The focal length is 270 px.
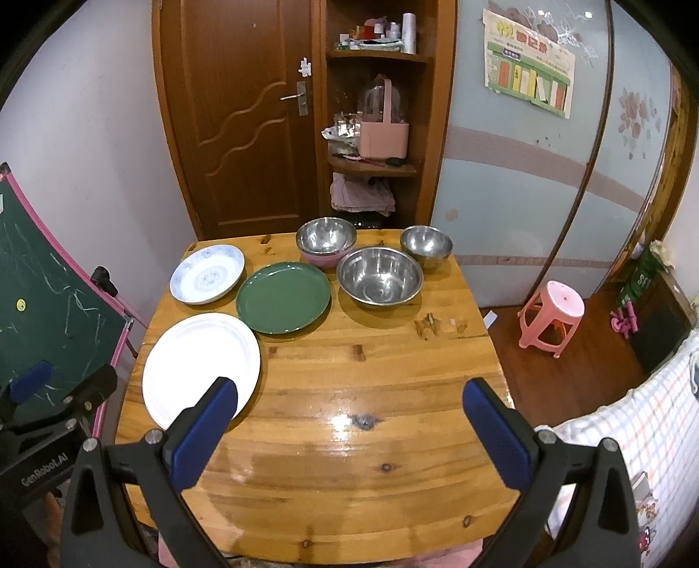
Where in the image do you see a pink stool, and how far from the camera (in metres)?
[553, 316], 0.983 metres

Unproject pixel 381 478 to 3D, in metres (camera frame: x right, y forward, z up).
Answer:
(0.040, 0.285, -0.226)

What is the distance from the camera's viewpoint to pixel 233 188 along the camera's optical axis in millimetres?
1374

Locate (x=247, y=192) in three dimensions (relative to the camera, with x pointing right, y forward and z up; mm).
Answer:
(-609, 1414, 642)

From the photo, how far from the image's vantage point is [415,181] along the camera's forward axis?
0.851 m

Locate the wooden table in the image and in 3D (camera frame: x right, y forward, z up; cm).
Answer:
(372,416), at (3.1, 34.4, -15.9)

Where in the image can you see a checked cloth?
[634,437]

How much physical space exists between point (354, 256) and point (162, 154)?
54.16 inches

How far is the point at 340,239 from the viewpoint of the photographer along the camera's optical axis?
0.535 metres

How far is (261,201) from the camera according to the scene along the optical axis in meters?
1.471

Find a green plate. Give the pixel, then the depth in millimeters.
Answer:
(283, 297), 481 millimeters

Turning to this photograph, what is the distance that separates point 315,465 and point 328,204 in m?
1.442

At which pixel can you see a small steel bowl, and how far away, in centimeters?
[427,244], 54.2 centimeters

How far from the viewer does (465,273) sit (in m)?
1.144

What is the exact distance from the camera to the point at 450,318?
45.9 cm

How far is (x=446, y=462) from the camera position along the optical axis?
29.3cm

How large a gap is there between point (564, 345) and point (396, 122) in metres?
1.317

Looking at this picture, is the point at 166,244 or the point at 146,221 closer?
the point at 146,221

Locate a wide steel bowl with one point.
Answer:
(379,274)

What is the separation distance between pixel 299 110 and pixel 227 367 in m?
1.274

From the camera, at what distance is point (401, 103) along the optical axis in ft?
2.391

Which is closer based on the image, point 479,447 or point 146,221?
point 479,447

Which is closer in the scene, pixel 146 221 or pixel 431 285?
pixel 431 285
